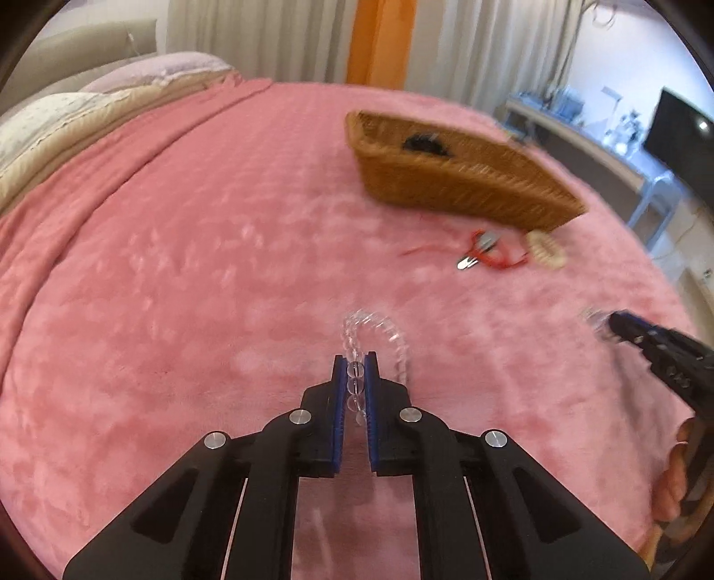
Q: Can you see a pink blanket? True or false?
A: true
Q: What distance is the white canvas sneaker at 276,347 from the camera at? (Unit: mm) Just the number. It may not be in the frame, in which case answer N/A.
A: N/A
